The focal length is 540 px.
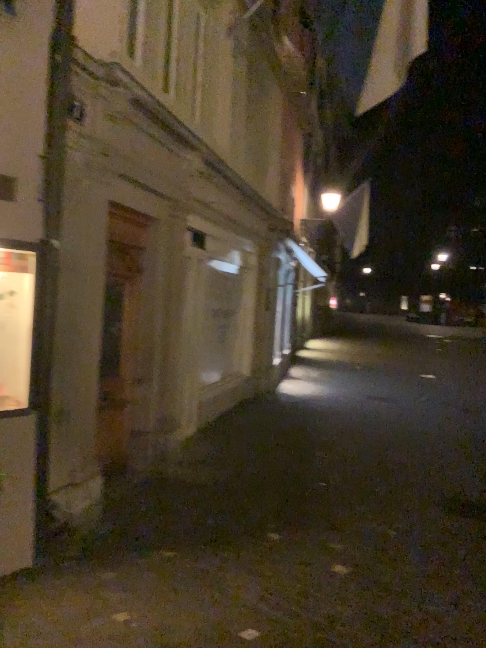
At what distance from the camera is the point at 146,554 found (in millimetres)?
3520

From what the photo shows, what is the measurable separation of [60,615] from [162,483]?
2126 mm

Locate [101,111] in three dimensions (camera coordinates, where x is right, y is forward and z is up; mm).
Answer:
(-945, 3641, 1379)

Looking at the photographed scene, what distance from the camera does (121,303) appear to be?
4926mm

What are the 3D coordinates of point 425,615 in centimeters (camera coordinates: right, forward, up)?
(104, 309, -170)

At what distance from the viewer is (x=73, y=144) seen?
3.41 m

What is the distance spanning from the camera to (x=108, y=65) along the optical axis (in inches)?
139

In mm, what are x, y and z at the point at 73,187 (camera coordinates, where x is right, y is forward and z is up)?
(-1073, 3451, 824)

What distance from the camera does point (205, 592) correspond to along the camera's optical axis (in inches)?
123

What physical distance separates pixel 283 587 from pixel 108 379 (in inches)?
94.4

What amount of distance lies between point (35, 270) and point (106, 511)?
2022 millimetres

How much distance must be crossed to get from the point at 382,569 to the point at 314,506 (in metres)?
1.13

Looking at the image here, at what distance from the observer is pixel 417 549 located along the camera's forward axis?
156 inches

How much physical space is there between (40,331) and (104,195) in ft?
4.04

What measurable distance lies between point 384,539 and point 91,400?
242 centimetres

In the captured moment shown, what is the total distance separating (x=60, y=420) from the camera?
3549 mm

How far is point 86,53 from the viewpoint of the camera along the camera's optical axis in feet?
11.2

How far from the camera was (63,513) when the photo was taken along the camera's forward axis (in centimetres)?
368
